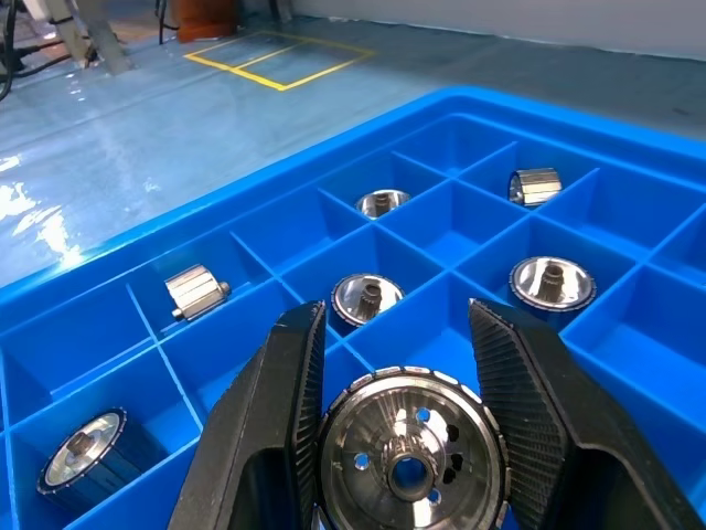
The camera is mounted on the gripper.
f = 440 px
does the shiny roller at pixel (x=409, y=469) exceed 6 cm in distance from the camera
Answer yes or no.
yes
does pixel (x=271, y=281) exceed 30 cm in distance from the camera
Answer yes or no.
no
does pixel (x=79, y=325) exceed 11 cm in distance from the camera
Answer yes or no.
yes
